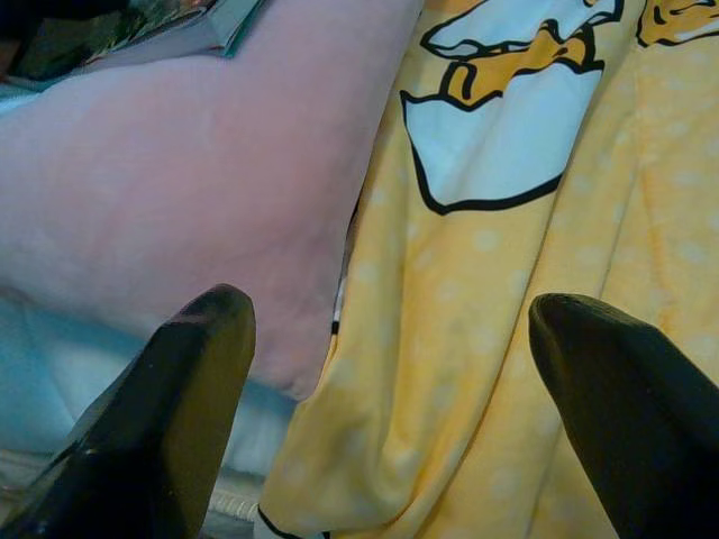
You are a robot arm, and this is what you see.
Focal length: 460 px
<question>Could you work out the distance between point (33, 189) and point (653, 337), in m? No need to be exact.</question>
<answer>0.20 m</answer>
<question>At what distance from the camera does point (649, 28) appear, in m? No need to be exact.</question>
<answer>0.31 m</answer>
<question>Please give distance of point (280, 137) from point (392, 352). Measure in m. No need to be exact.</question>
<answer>0.10 m</answer>
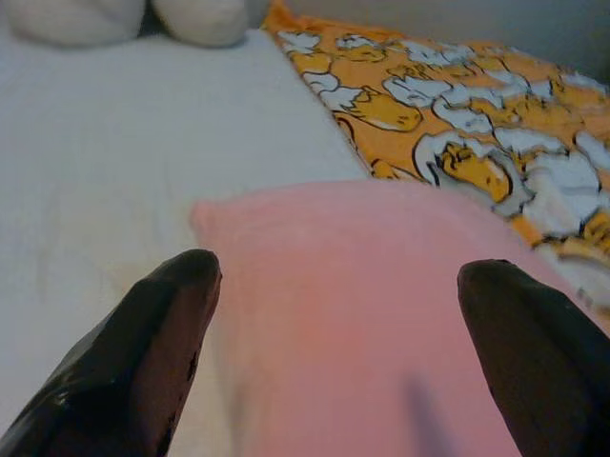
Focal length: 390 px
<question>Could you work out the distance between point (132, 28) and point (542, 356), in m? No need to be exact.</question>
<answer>0.99 m</answer>
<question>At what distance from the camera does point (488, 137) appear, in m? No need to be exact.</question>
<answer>0.64 m</answer>
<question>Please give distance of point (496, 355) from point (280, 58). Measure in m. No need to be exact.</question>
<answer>0.88 m</answer>
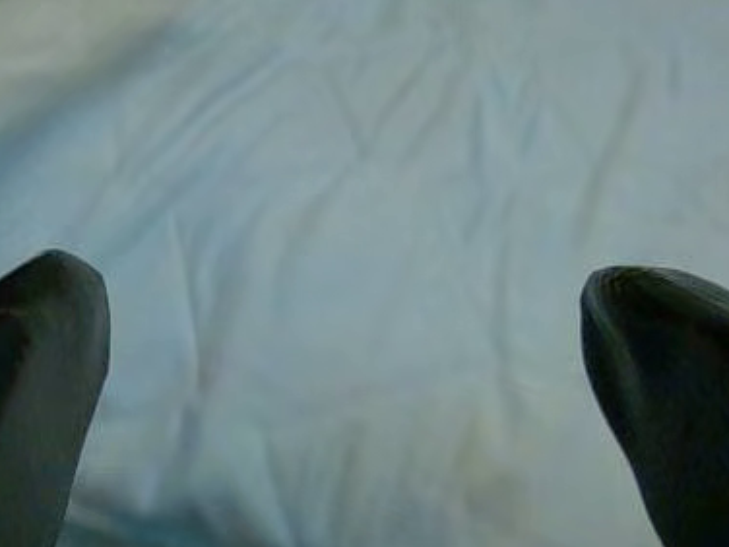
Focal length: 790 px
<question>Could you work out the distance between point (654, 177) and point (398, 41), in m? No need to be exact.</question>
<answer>0.17 m</answer>
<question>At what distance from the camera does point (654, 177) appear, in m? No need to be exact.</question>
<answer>0.37 m</answer>
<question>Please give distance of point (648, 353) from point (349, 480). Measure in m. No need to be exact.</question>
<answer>0.20 m</answer>
